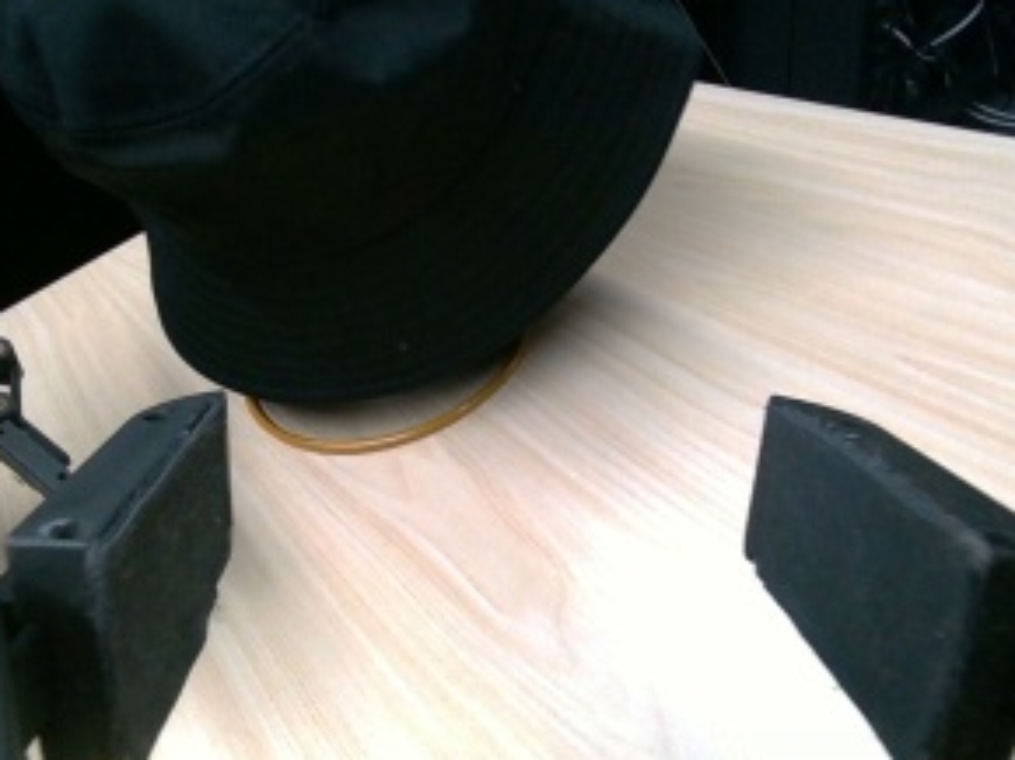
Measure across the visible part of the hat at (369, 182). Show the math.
Real size ≈ 20.7 cm
Edges: (89, 182), (649, 182)
Size in pixels = 649 − 89 = 560 px
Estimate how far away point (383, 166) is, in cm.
25.4
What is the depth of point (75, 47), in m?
0.229
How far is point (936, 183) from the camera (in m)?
0.377
